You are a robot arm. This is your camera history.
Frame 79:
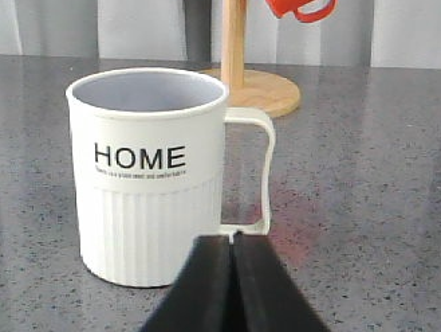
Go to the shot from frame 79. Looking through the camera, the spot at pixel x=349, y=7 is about 73.0 centimeters away.
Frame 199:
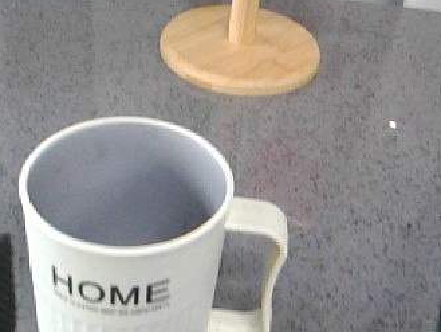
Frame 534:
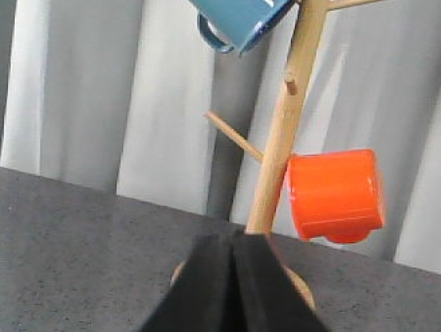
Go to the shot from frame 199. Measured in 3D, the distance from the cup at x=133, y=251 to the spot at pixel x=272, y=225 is 6.2 centimeters.
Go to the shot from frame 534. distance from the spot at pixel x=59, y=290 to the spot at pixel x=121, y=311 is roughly 5.6 centimeters
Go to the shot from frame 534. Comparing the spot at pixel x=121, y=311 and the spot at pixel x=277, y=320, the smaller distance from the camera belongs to the spot at pixel x=277, y=320.
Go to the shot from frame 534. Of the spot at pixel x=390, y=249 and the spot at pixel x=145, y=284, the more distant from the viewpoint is the spot at pixel x=390, y=249.
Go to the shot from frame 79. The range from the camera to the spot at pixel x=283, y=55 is 74.4 centimeters.
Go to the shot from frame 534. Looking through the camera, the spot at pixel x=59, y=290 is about 56.8 centimeters away.
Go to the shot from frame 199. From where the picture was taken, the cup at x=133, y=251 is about 23.0 centimeters away.
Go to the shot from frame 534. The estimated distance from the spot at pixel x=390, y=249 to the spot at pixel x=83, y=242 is 32.7 centimeters.
